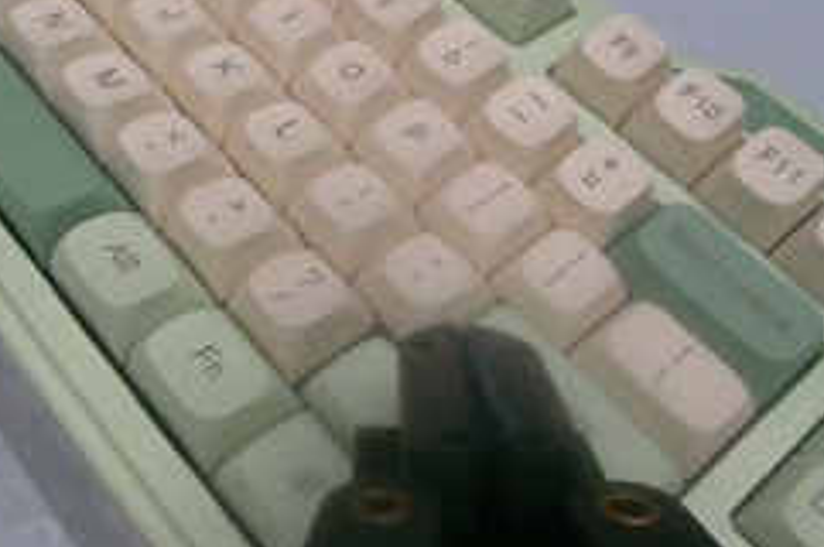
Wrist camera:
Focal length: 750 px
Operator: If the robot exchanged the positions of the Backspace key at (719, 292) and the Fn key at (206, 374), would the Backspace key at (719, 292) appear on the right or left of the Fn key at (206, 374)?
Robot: left
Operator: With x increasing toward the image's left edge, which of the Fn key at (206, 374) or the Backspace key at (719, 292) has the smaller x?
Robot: the Backspace key
